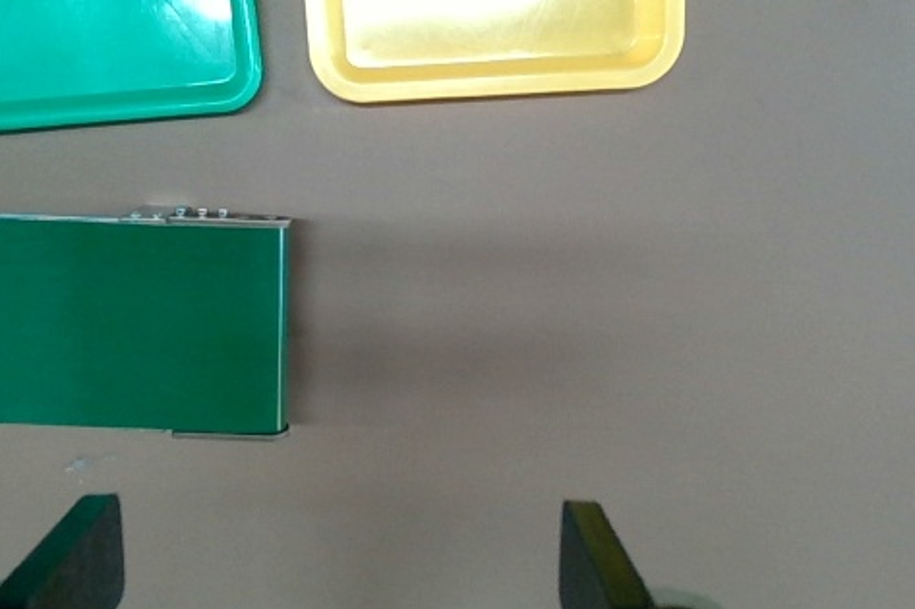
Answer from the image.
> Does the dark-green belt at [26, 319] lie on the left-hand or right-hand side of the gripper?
left
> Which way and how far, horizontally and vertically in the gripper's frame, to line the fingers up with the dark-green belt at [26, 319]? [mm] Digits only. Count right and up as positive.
(-243, -32)
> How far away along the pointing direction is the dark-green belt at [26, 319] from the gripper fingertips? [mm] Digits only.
353
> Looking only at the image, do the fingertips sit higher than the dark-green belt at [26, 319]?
no
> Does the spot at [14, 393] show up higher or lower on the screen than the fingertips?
higher
